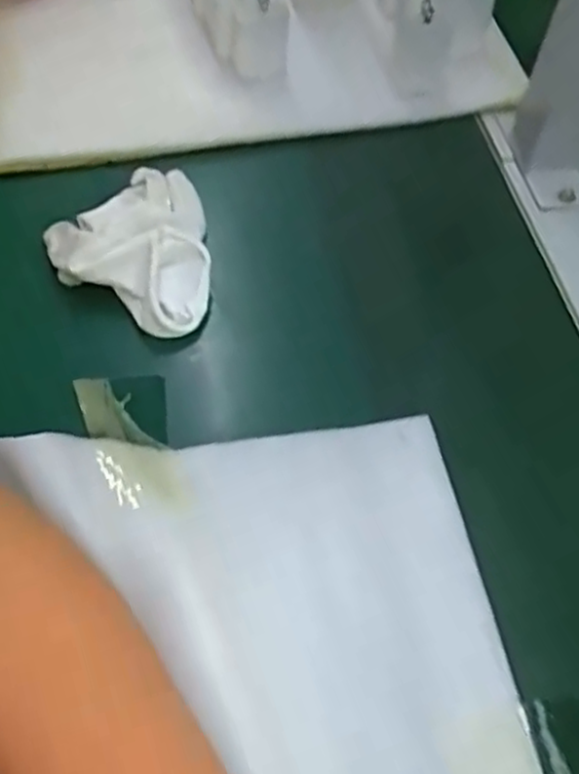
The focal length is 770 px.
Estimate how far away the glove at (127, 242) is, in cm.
49.3
